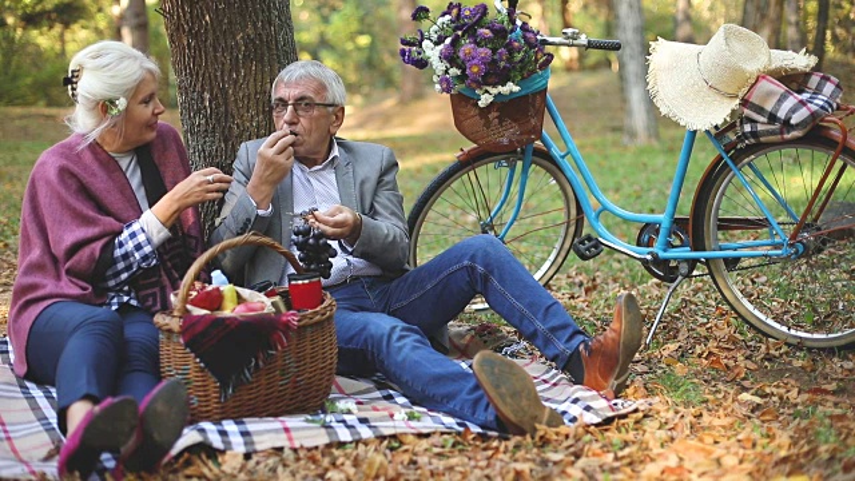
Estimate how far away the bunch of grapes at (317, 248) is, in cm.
336.7
